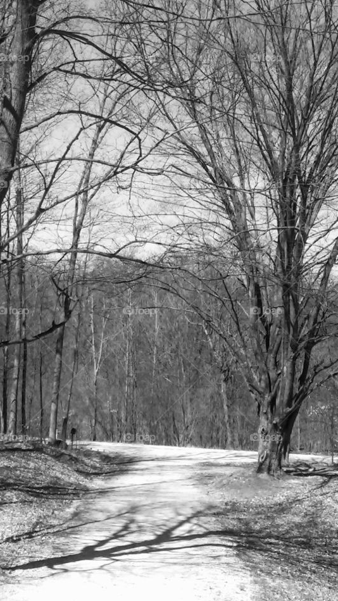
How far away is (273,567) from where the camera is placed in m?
7.52

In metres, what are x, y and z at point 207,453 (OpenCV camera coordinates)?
(1.12, 4.40, 21.23)

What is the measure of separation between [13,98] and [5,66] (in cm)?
64

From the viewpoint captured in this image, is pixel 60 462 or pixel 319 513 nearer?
pixel 319 513

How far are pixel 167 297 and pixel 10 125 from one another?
28.4 meters

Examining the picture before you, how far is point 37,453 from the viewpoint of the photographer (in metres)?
15.5

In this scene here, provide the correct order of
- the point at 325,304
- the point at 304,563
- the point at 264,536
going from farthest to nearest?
the point at 325,304 → the point at 264,536 → the point at 304,563

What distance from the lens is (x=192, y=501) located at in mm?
11769

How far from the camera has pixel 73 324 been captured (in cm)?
3559

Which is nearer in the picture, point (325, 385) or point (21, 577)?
point (21, 577)

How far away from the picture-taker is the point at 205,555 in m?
7.85

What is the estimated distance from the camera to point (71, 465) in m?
16.1

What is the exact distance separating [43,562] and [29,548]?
0.81 metres

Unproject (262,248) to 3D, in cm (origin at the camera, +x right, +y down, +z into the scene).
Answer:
(118, -66, 919)

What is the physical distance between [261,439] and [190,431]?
2690cm

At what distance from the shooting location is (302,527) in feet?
34.2

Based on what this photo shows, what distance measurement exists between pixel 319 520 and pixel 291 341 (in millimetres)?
3575

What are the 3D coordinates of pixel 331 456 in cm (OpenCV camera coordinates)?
(420, 401, 1892)

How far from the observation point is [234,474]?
1420 centimetres

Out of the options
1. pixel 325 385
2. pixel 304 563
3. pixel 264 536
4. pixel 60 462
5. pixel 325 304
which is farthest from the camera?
pixel 325 385

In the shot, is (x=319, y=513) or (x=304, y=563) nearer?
(x=304, y=563)

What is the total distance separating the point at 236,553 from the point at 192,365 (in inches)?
1292

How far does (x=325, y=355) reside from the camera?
1716 cm
